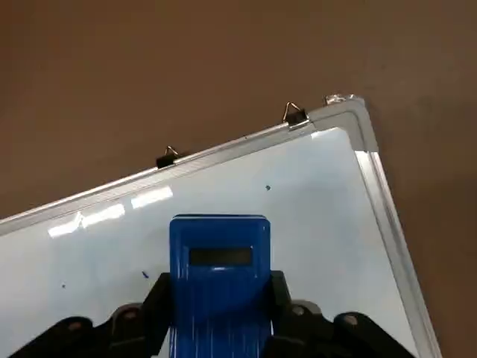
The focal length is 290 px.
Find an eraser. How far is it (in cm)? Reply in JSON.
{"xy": [218, 256], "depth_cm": 13.6}
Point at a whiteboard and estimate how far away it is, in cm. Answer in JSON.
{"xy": [320, 187], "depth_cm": 24.3}
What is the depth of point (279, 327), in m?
0.096
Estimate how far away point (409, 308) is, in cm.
23.6
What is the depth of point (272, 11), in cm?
25.3
